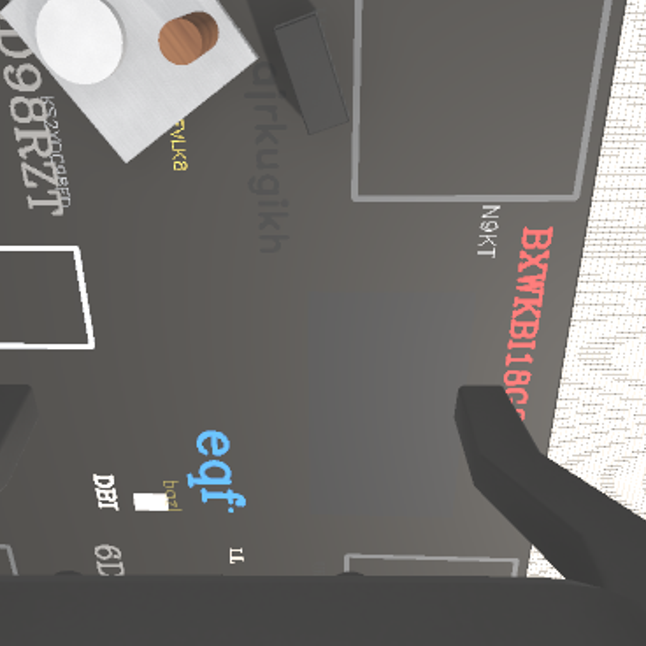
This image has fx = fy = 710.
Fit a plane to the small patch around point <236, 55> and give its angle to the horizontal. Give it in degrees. 0 degrees
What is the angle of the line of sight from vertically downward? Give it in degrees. 27 degrees
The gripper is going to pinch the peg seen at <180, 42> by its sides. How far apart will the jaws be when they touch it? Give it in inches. 0.8 inches
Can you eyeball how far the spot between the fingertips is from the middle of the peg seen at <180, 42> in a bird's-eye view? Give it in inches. 2.9 inches
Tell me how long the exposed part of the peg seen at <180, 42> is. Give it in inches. 2.1 inches
